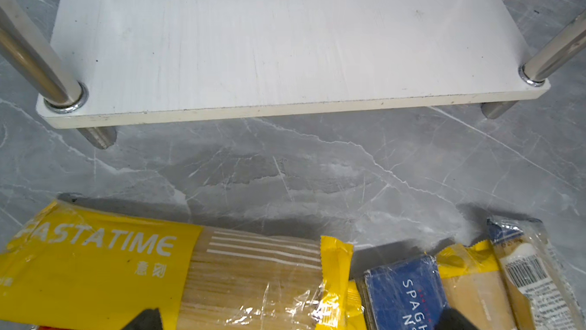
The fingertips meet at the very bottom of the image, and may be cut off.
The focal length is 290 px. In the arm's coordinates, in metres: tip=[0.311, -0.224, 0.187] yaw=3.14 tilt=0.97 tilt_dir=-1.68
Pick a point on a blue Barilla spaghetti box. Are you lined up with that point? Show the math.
Blue Barilla spaghetti box: pixel (406, 325)
Going straight down, the gripper lands at: (271, 329)
Offset right in the picture ≈ 0.108 m
Offset up in the picture ≈ 0.001 m
Picture right, in the arm's axes = (cos(yaw), sin(yaw)) = (cos(3.14), sin(3.14)) = (-1.000, 0.002)
Picture up, in the arm's axes = (-sin(yaw), cos(yaw)) = (-0.002, -1.000)
Move = offset right * picture right + offset up * picture up = 0.108 * (-1.000, 0.002) + 0.001 * (-0.002, -1.000) = (-0.108, -0.001) m
New position = tip + move = (0.311, -0.224) + (-0.108, -0.001) = (0.203, -0.225) m
Length of the move = sqrt((-0.108)^2 + (-0.001)^2) = 0.108 m
Lined up (within 0.02 m)? 0.108 >= 0.02, so no
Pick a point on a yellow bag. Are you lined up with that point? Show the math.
Yellow bag: pixel (129, 275)
Going straight down, the gripper lands at: (271, 329)
Offset right in the picture ≈ -0.104 m
Offset up in the picture ≈ 0.034 m
Picture right, in the arm's axes = (cos(yaw), sin(yaw)) = (cos(3.14), sin(3.14)) = (-1.000, 0.002)
Picture up, in the arm's axes = (-sin(yaw), cos(yaw)) = (-0.002, -1.000)
Move = offset right * picture right + offset up * picture up = -0.104 * (-1.000, 0.002) + 0.034 * (-0.002, -1.000) = (0.104, -0.034) m
New position = tip + move = (0.311, -0.224) + (0.104, -0.034) = (0.415, -0.258) m
Length of the move = sqrt(0.104^2 + (-0.034)^2) = 0.109 m
Lined up (within 0.02 m)? 0.109 >= 0.02, so no
